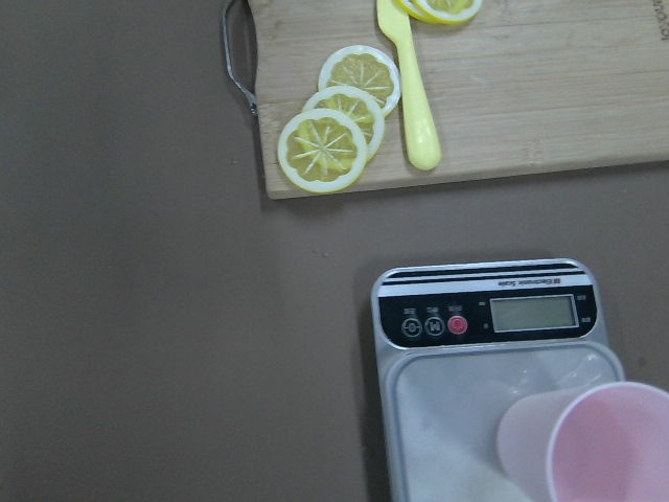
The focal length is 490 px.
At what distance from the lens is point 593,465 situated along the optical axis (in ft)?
0.85

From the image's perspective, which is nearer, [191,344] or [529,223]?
[191,344]

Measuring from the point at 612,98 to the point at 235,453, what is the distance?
1.164 ft

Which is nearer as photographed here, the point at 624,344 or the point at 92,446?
the point at 92,446

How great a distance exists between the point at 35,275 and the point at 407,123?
0.27m

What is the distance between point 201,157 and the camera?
1.134 feet

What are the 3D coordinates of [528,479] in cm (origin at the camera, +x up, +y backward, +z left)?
(-10.2, -21.9, -8.7)

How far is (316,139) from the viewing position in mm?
324

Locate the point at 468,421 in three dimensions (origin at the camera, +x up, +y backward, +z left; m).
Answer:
(-0.096, -0.278, -0.077)

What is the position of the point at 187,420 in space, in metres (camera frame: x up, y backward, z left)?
(-0.107, -0.312, 0.094)

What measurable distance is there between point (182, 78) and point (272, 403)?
0.785 feet

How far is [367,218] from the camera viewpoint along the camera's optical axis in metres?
0.34

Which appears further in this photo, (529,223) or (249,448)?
(529,223)

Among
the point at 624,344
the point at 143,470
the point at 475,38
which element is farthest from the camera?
the point at 475,38

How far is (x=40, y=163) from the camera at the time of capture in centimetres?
34.1

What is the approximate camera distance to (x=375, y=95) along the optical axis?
1.101 feet

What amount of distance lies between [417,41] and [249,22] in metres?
0.13

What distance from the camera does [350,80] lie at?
13.28 inches

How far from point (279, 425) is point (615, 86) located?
13.09 inches

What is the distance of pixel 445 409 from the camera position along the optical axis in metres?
0.28

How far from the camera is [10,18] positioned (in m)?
0.36

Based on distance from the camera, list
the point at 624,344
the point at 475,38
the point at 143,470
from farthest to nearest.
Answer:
1. the point at 475,38
2. the point at 624,344
3. the point at 143,470

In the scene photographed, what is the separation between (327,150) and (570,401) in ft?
0.67
